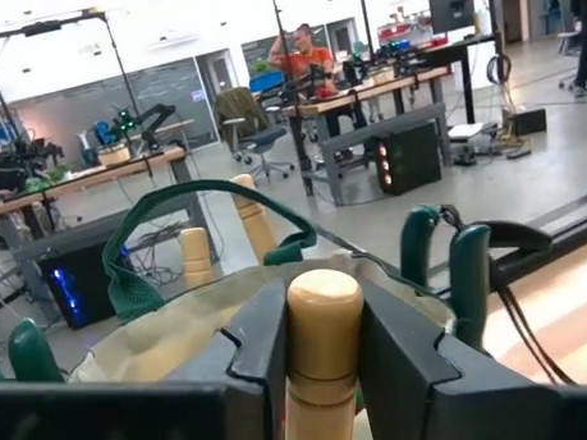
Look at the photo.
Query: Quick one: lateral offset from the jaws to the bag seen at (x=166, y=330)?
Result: 7.5 cm to the left
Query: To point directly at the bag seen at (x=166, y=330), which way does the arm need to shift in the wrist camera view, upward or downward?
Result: down
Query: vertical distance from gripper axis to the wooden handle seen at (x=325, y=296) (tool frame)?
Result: 1.4 cm up
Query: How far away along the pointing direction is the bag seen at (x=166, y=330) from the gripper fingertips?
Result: ~10.1 cm
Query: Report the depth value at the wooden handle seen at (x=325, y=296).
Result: ~8.6 cm
